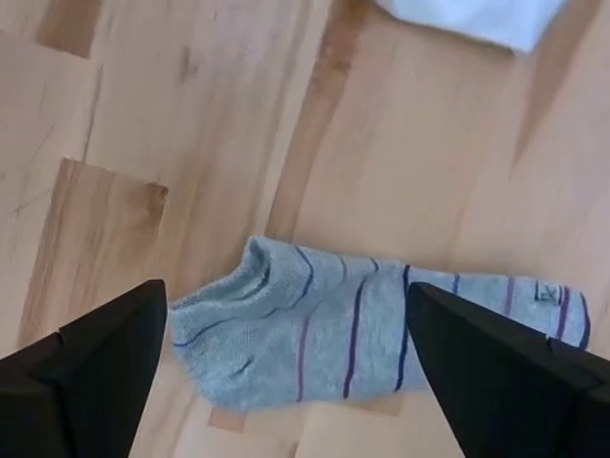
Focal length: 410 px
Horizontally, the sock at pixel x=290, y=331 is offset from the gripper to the right.
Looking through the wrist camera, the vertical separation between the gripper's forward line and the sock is 53 millimeters down.
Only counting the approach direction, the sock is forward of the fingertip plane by 69 millimeters.
